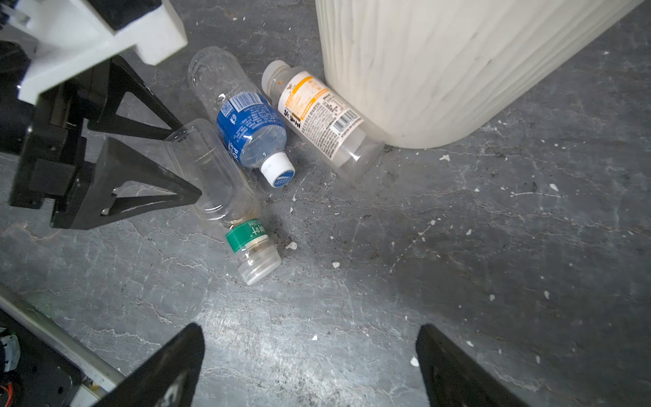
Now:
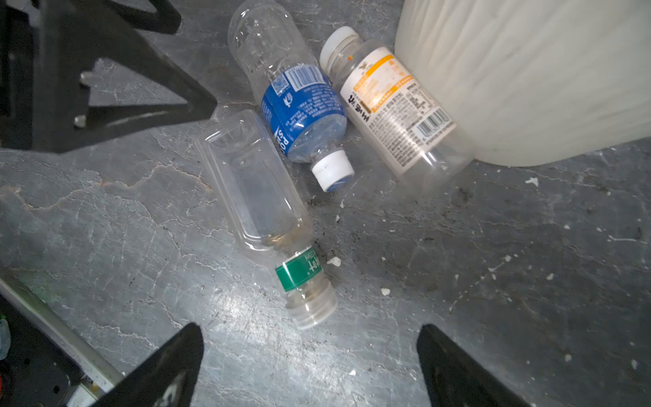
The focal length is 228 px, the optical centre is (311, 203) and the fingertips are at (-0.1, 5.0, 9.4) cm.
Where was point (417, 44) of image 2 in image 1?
[328, 65]
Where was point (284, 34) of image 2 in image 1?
[229, 72]
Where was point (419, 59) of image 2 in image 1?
[332, 76]
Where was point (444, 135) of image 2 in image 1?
[353, 128]
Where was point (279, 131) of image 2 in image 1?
[230, 144]
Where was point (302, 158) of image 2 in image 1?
[254, 165]
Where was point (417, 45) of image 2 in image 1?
[329, 65]
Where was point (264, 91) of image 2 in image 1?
[217, 115]
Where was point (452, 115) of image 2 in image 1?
[362, 113]
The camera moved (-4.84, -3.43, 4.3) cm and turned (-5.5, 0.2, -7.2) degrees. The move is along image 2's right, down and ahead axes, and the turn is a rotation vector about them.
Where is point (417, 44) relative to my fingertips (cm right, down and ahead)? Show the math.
In image 1: (328, 65)
Lens distortion: small
With the camera's turn undone = (328, 65) rotated by (5.5, -0.2, 7.2) degrees = (348, 37)
Shift in x = 348 − 417 = -69 px
Pixels from centre = 348 − 311 = 37 px
Depth = (focal length × move right − pixels from centre × move ahead) / shift = (228 × (-4.84) − 37 × 4.3) / (-69) = (-1103.52 − 159.1) / (-69) = -1262.62 / (-69) = 18.3 cm
Right of the camera ≈ 8.5 cm
Down from the camera ≈ -12.0 cm
Offset = (right, down, depth) − fingertips = (8.5, -12.0, 18.3) − (-0.1, 5.0, 9.4) = (8.6, -17.0, 8.9) cm
Is that point where the fingertips would close? no
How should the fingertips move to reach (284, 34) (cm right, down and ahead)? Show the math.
In image 1: (229, 72)
Lens distortion: small
With the camera's turn undone = (229, 72) rotated by (5.5, -0.2, 7.2) degrees = (242, 31)
Shift in x = 242 − 284 = -42 px
Pixels from centre = 242 − 311 = -69 px
Depth = (focal length × move right − pixels from centre × move ahead) / shift = (228 × (-4.84) − (-69) × 4.3) / (-42) = (-1103.52 − (-296.7)) / (-42) = -806.82 / (-42) = 19.2 cm
Right of the camera ≈ -2.2 cm
Down from the camera ≈ -13.4 cm
Offset = (right, down, depth) − fingertips = (-2.2, -13.4, 19.2) − (-0.1, 5.0, 9.4) = (-2.1, -18.4, 9.8) cm
Is that point where the fingertips would close? no
